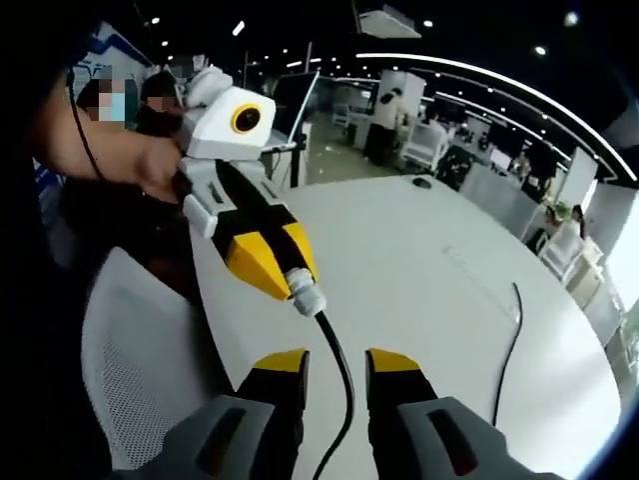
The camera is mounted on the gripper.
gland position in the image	305,292
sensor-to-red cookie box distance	Not in this picture.
